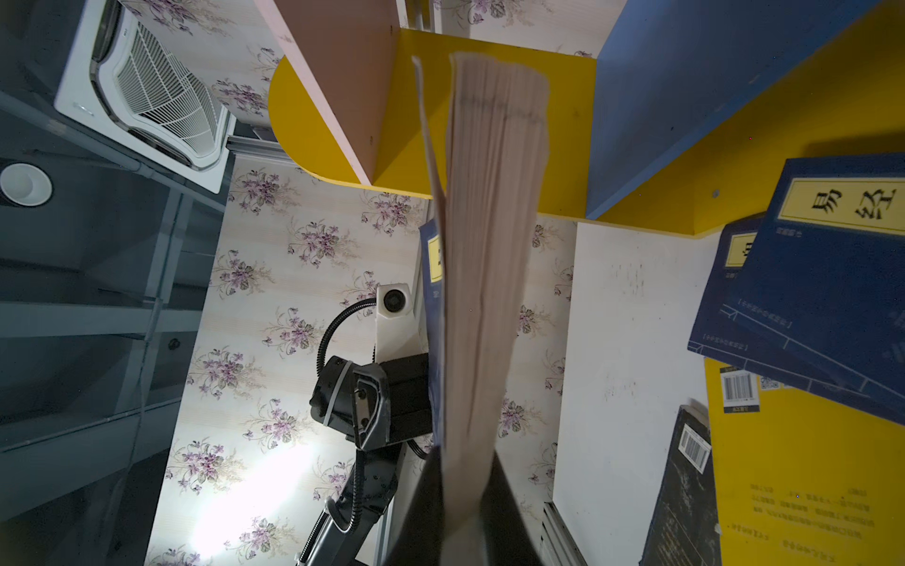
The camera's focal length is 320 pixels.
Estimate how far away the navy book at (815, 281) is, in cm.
21.9
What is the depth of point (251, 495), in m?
0.78
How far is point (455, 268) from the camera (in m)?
0.07
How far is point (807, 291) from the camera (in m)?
0.23
